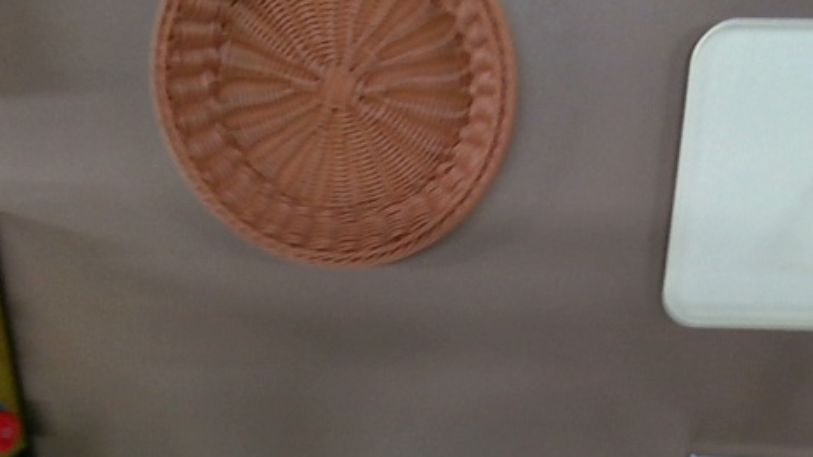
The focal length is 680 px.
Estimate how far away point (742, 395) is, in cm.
65.5
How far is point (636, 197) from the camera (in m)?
0.60
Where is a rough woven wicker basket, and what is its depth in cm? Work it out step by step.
Pixel: (337, 73)
Edge pixels: (155, 74), (515, 74)
Apparent span = 515 − 155 = 360 px
True span ≈ 28.6 cm
Distance from the camera = focal length × true span / apparent span = 680 × 28.6 / 360 = 54.0 cm
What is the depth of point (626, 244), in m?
0.61
